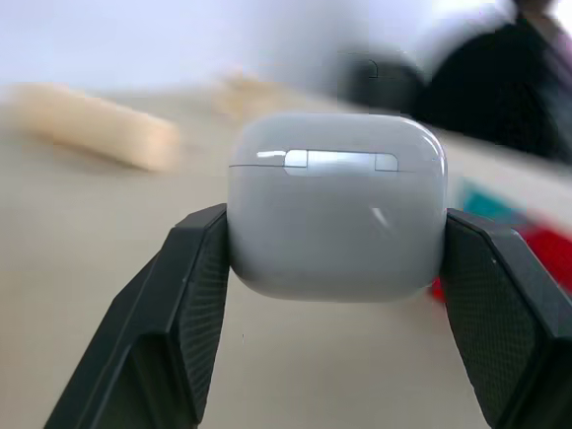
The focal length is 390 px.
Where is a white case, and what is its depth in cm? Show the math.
Position in the image: (338, 207)
Edges: (227, 202), (444, 212)
Size in pixels = sqrt((444 - 227)^2 + (212 - 202)^2) = 217 px
Physical size: about 5.0 cm
Depth = focal length * physical size / size in pixels = 390 * 5.0 / 217 = 9.0 cm
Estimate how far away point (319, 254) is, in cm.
8.8
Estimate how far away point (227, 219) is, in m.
0.093
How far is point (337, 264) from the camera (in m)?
0.088
